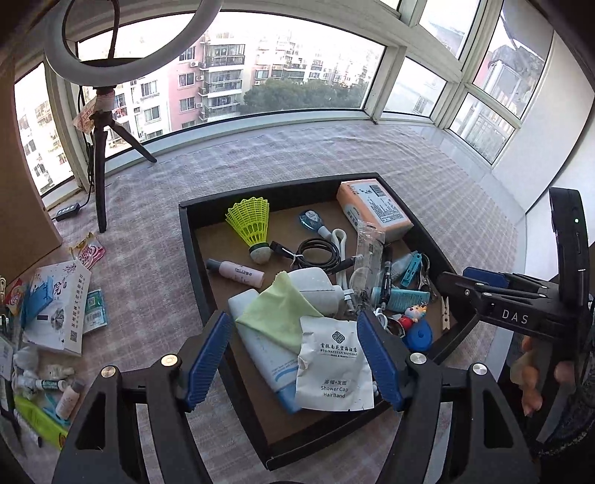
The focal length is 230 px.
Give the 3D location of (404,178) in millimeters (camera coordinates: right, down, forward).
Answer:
(278, -187, 508)

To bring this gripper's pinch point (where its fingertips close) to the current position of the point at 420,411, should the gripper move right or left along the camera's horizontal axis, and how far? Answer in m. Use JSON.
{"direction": "right", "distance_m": 0.037}

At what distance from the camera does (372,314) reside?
0.340 feet

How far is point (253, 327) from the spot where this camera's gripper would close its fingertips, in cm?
10.2

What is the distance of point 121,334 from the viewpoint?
0.674ft

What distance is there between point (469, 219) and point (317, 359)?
0.577 meters

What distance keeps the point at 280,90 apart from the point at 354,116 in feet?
1.003

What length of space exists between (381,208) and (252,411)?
12.67 inches

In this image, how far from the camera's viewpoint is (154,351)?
0.207m

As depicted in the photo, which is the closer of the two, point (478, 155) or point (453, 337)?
point (453, 337)

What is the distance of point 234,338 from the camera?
23.7 cm

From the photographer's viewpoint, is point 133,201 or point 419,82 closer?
point 133,201

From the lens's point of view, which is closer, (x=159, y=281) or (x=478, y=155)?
(x=159, y=281)

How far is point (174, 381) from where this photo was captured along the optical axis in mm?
62

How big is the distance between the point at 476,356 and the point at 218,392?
15.68 inches

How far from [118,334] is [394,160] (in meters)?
0.699

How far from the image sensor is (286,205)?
0.354 metres

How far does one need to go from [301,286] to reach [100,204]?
0.327 meters

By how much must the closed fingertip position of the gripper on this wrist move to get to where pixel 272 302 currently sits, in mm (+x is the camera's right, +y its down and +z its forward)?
(-22, 17, 102)

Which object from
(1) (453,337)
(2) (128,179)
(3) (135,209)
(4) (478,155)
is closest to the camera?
(1) (453,337)

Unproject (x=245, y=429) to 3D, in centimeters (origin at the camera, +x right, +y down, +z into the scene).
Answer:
(-4.1, 15.1, 15.0)

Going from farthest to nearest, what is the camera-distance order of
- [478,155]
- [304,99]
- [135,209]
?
[478,155]
[304,99]
[135,209]

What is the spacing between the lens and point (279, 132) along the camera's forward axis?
0.514m

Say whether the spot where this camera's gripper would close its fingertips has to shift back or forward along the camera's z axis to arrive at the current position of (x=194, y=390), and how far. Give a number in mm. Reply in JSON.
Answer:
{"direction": "back", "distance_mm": 67}

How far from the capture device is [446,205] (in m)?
0.490

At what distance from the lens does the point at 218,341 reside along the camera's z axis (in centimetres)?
9.5

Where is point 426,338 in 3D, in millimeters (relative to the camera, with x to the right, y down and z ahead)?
(181, 118, 258)
